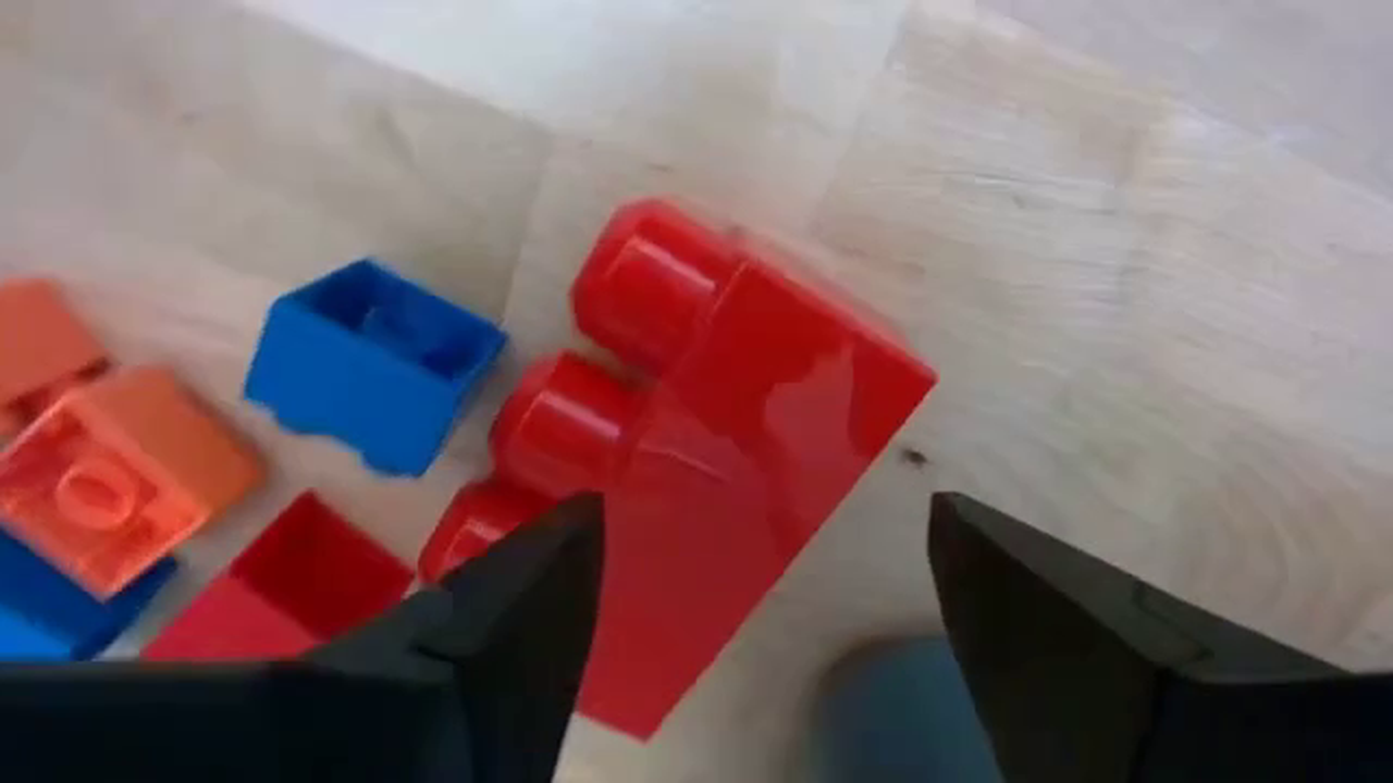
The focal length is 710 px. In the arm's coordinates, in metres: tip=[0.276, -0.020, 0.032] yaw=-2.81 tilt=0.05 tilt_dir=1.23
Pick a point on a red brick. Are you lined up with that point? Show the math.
Red brick: at (730, 446)
Spot straight below the gripper: (764, 479)
Error right in the image ~ -0.006 m
Error up in the image ~ 0.006 m
Image right, in the arm's axes = (cos(yaw), sin(yaw)) = (cos(-2.81), sin(-2.81)) = (-0.946, -0.326)
Image up, in the arm's axes = (-sin(yaw), cos(yaw)) = (0.326, -0.946)
Move = error right * image right + error up * image up = -0.006 * (-0.946, -0.326) + 0.006 * (0.326, -0.946) = (0.008, -0.004) m
Goal = tip + move = (0.276, -0.020) + (0.008, -0.004) = (0.284, -0.024) m
Length of the move = sqrt(0.008**2 + (-0.004)**2) = 0.009 m
Lined up (within 0.02 m)? 0.009 < 0.02, so yes
